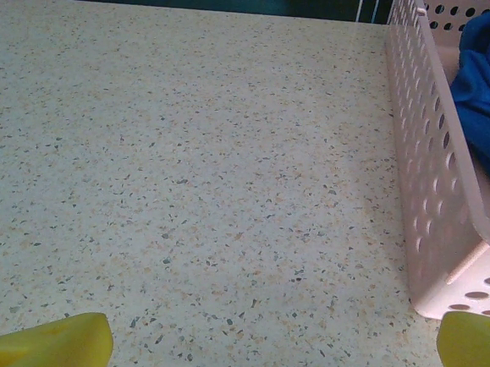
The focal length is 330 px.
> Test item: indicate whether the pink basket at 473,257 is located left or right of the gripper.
Easy: right.
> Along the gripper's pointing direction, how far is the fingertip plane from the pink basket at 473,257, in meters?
Close to 0.025 m.
